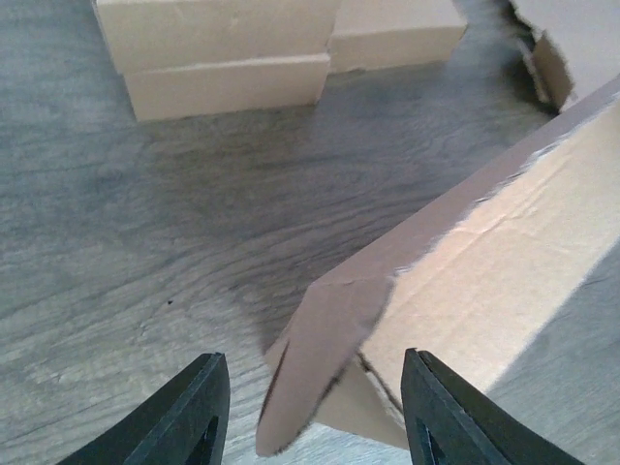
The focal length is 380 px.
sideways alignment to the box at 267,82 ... left: 1.7 in
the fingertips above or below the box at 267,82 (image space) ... below
